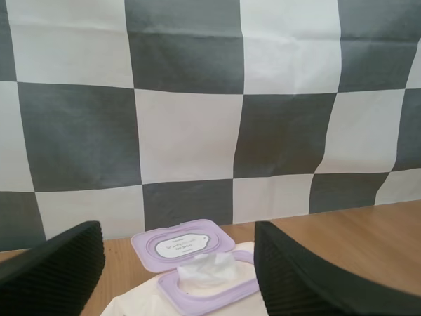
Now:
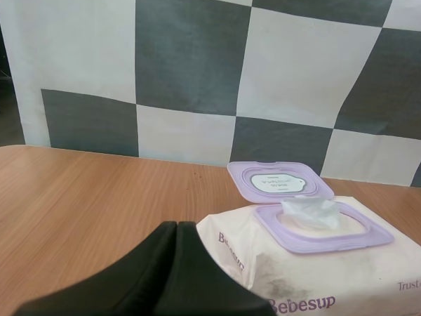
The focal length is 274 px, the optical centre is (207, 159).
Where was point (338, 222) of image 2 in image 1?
[235, 272]
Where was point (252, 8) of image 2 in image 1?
[135, 89]
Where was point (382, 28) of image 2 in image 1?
[244, 95]
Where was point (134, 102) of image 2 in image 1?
[32, 190]
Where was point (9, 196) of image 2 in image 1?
out of view
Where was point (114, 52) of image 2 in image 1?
[2, 144]
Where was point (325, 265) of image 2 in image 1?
out of view
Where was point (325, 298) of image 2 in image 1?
out of view
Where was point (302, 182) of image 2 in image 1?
[206, 238]
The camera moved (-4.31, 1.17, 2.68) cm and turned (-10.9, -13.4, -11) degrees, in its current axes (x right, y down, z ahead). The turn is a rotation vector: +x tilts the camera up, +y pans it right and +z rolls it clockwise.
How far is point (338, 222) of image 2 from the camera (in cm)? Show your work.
Same point in image 1: (235, 272)
Lens distortion: small
With the camera's turn undone = (235, 272) rotated by (10.9, 13.4, 11) degrees = (281, 228)
Disparity in x = 281 − 338 = -57 px
Pixels from centre = 281 − 207 = 74 px
Depth = (focal length × move right − pixels from centre × move ahead) ÷ disparity = (274 × (-4.31) − 74 × 2.68) ÷ (-57) = (-1180.94 − 198.32) ÷ (-57) = -1379.26 ÷ (-57) = 24.2 cm
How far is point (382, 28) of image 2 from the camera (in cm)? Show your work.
Same point in image 1: (244, 95)
Lens distortion: small
With the camera's turn undone = (244, 95) rotated by (10.9, 13.4, 11) degrees = (336, 46)
Disparity in x = 336 − 382 = -46 px
Pixels from centre = 336 − 207 = 129 px
Depth = (focal length × move right − pixels from centre × move ahead) ÷ disparity = (274 × (-4.31) − 129 × 2.68) ÷ (-46) = (-1180.94 − 345.72) ÷ (-46) = -1526.66 ÷ (-46) = 33.2 cm
